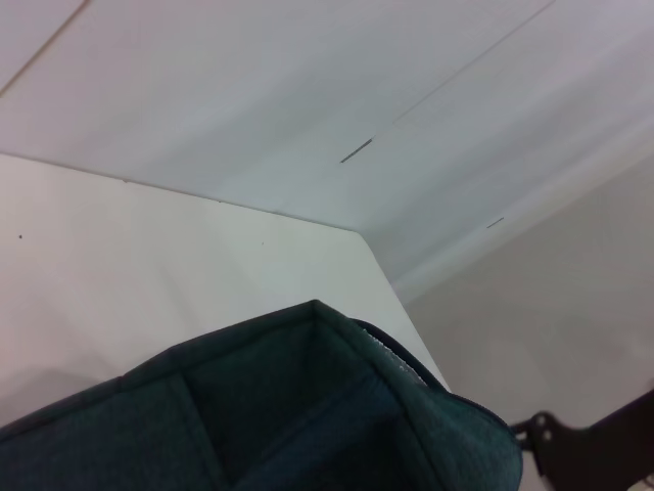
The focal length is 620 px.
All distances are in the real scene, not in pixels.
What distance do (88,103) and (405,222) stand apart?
645 millimetres

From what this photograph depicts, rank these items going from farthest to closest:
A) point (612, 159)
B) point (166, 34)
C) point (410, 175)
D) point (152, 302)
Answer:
point (612, 159)
point (410, 175)
point (152, 302)
point (166, 34)

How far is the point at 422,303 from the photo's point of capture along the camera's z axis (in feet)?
5.03

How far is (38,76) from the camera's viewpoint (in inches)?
15.06

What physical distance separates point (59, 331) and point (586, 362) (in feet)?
4.17

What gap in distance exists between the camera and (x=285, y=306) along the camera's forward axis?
0.64 meters

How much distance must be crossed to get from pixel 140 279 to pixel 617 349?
120.4 centimetres

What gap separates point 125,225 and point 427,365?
533 millimetres

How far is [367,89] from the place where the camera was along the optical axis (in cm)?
56.7

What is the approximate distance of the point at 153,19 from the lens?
15.04 inches

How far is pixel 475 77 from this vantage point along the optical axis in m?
0.64

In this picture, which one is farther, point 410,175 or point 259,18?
point 410,175

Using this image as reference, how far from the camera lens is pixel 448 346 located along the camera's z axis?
1.52 m

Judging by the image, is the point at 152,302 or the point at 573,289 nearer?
the point at 152,302

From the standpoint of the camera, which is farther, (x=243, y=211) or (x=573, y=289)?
(x=573, y=289)

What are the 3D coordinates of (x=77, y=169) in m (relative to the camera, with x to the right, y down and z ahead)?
(-0.189, -0.061, 0.486)

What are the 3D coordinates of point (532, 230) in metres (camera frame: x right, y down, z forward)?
(0.483, -0.040, 1.426)

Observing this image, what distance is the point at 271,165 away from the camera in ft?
2.05

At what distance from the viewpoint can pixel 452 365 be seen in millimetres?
1515

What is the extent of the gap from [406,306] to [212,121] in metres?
1.12

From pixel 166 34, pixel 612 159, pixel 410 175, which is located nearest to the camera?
pixel 166 34

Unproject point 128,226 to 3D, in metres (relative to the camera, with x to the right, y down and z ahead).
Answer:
(-0.154, -0.018, 0.502)

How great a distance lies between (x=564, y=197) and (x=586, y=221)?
4.04 inches
